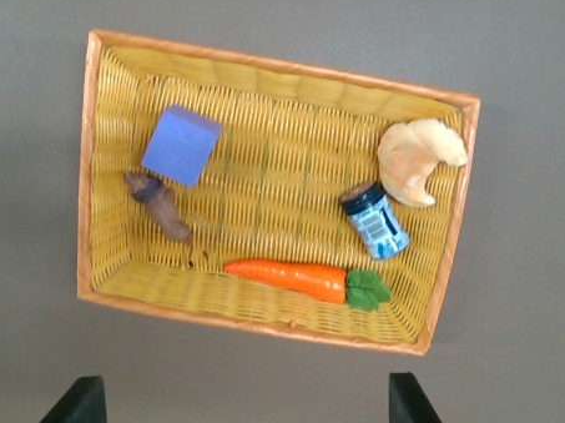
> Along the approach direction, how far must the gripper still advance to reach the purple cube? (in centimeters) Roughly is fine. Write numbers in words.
Thirty-three centimetres
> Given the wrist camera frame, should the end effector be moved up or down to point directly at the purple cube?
Up
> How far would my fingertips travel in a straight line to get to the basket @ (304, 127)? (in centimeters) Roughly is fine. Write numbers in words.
Forty-one centimetres
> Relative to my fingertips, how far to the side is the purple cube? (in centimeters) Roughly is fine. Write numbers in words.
Left eight centimetres
